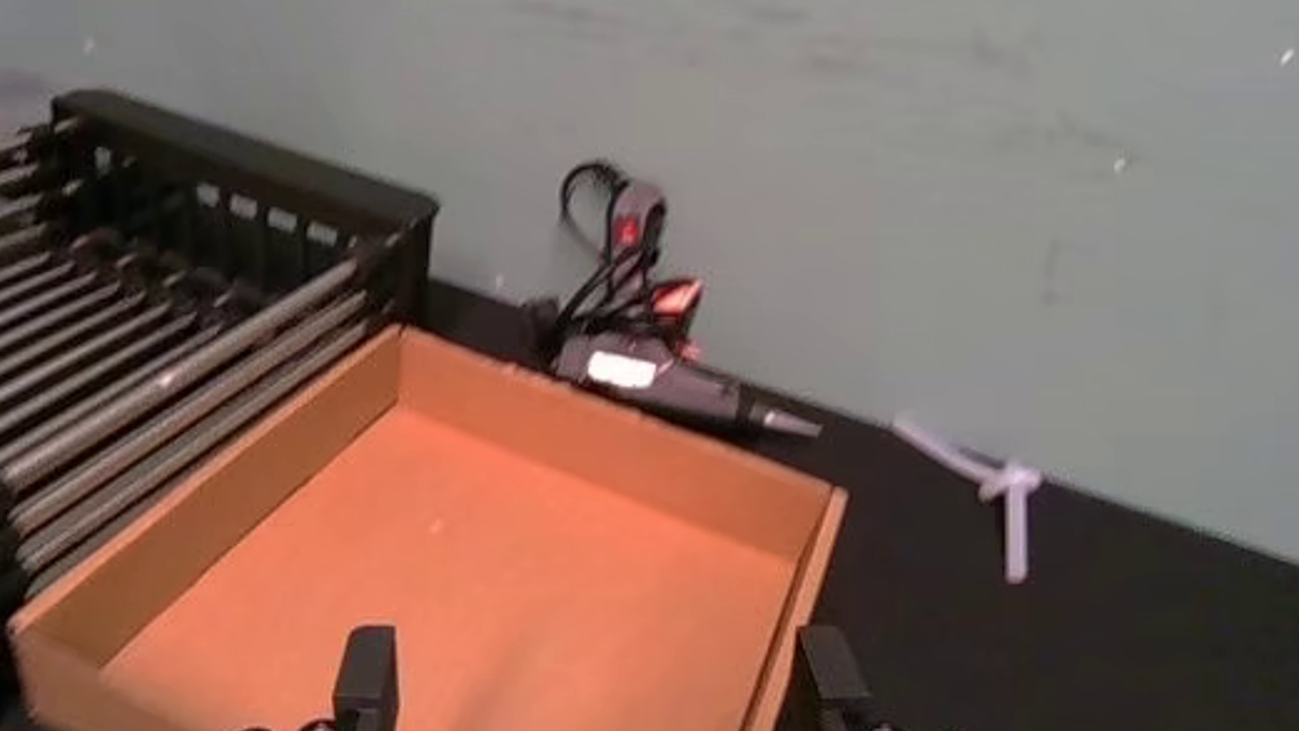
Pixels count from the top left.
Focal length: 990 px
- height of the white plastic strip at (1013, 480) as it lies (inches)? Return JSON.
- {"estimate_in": 0.9}
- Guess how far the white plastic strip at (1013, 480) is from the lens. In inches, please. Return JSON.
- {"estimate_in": 16.6}
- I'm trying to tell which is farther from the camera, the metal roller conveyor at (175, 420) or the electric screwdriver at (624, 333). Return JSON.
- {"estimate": "electric screwdriver"}
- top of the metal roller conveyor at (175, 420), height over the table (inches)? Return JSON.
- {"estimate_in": 2.5}
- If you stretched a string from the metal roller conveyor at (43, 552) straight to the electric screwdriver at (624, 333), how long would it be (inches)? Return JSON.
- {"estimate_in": 10.1}
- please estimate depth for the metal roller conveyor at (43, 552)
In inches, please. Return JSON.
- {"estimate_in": 11.2}
